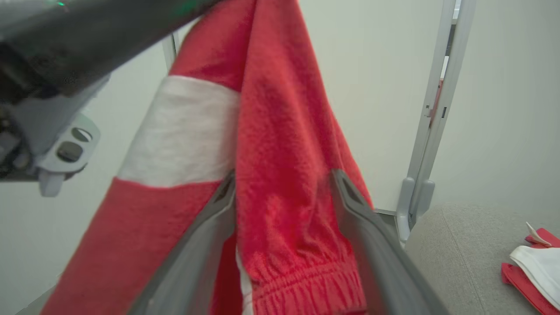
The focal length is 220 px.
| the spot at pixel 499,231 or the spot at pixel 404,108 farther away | The spot at pixel 404,108. |
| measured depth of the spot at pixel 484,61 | 60.2 cm. |
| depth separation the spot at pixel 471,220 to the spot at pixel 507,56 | 18.2 cm. |
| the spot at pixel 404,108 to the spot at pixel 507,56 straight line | 29.9 cm. |
